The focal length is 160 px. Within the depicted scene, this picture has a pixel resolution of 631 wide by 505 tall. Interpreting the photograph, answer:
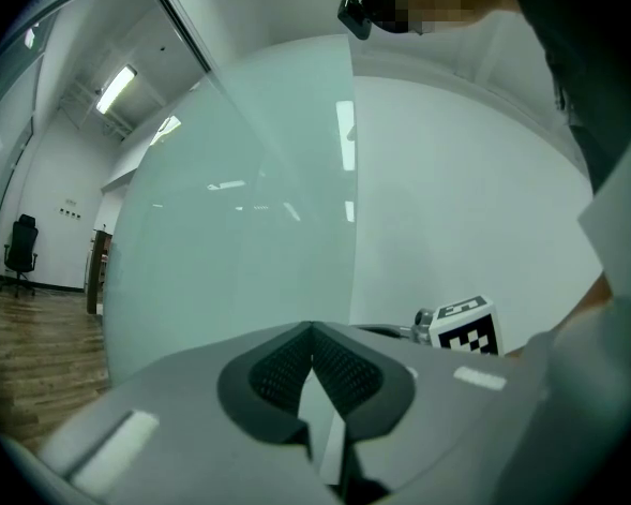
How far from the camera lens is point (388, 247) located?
475mm

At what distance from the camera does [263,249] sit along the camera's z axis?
48.6 centimetres

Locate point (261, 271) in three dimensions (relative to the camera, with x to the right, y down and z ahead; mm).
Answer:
(-164, 60, 479)

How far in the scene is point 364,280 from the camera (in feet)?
1.556

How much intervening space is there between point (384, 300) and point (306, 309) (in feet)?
0.757

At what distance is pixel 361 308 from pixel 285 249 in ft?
0.950

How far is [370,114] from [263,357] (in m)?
0.892

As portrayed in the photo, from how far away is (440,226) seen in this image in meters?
0.452

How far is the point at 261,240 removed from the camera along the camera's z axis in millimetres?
489

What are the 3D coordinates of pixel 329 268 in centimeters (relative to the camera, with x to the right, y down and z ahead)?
(4.1, 4.8, 47.7)

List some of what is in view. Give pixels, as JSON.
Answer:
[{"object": "frosted pane", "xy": [240, 239]}]

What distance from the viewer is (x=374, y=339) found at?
0.272 ft

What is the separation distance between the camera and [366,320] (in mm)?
449

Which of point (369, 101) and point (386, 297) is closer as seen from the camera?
point (386, 297)

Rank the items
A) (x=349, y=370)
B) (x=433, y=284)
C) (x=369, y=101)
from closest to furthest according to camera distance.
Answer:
(x=349, y=370) → (x=433, y=284) → (x=369, y=101)

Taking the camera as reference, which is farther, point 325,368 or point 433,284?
point 433,284

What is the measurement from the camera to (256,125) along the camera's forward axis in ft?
1.867

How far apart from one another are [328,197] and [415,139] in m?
0.464
